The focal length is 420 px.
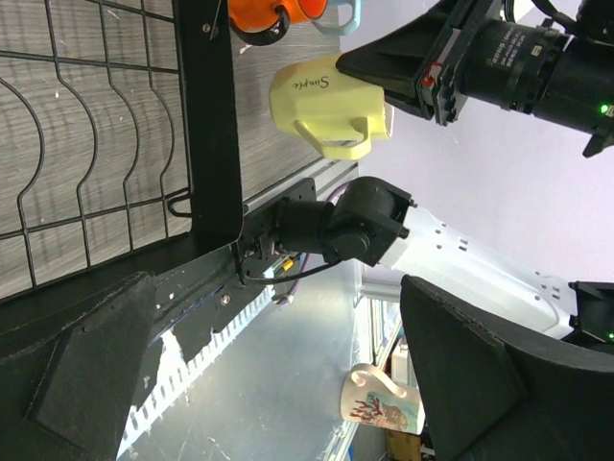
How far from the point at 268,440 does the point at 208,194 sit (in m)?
0.359

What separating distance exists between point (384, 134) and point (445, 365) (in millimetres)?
288

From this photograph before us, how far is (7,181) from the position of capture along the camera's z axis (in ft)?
0.668

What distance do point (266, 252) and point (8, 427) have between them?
0.408 metres

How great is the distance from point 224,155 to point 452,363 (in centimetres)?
24.8

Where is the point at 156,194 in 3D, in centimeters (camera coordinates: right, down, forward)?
(-11.1, -2.7, 30.1)

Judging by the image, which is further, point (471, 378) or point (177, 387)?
point (177, 387)

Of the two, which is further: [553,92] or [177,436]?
[177,436]

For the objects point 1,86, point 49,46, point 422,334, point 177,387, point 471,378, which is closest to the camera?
point 471,378

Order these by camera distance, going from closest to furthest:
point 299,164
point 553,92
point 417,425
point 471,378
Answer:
point 471,378, point 553,92, point 299,164, point 417,425

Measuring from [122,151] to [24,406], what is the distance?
8.97 inches

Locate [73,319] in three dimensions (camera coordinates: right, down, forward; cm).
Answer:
(-5.6, 2.1, 9.5)

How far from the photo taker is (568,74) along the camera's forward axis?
285 mm

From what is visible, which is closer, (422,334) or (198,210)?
(422,334)

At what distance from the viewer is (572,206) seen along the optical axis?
0.654 meters

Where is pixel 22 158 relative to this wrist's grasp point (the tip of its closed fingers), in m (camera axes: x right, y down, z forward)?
(-0.140, -0.057, 0.061)

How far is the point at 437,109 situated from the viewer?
334mm

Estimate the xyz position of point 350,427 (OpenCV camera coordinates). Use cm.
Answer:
(8.8, 40.1, 84.3)

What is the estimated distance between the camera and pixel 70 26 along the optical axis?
0.230m

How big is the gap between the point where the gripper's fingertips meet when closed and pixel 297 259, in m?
0.412

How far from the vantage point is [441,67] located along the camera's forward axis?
0.998 ft

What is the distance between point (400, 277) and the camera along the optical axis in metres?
0.816

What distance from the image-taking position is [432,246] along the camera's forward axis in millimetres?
424

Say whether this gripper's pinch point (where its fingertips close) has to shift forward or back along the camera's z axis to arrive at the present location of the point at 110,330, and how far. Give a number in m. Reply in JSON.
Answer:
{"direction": "back", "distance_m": 0.042}

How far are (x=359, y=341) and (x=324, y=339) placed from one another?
194 millimetres

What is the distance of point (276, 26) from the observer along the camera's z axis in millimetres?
350

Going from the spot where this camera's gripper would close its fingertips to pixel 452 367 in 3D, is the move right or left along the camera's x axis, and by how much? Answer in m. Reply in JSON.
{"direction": "right", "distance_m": 0.047}
